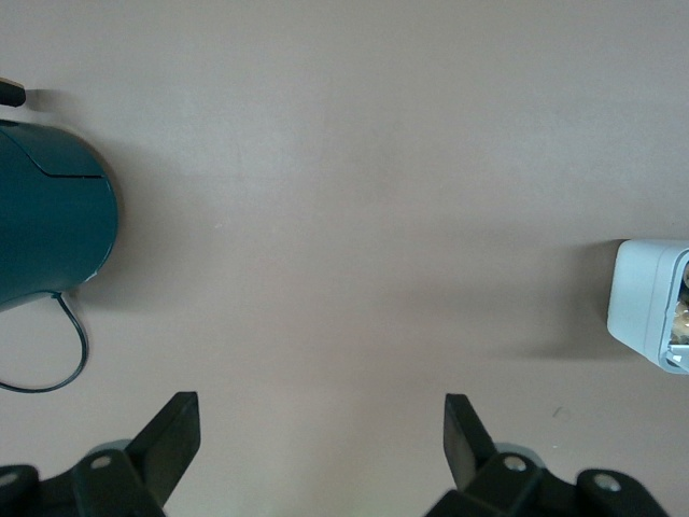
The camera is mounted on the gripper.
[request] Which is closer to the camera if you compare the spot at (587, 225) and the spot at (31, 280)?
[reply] The spot at (31, 280).
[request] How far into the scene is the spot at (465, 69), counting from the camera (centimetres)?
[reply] 54.1 centimetres.
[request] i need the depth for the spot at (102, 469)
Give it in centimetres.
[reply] 10.4 centimetres.
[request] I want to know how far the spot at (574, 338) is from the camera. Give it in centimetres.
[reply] 60.5 centimetres.
